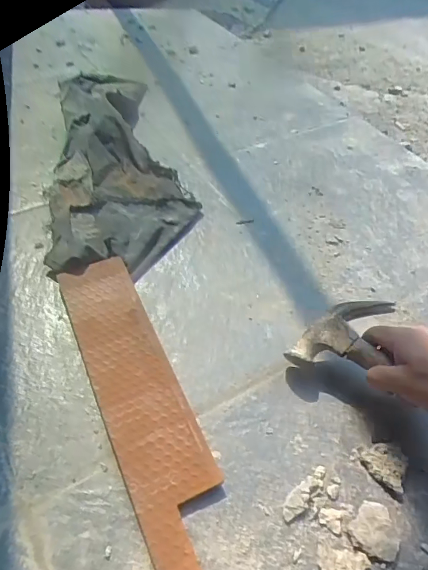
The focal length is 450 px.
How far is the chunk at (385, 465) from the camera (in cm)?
44.2
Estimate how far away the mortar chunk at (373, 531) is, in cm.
40.3
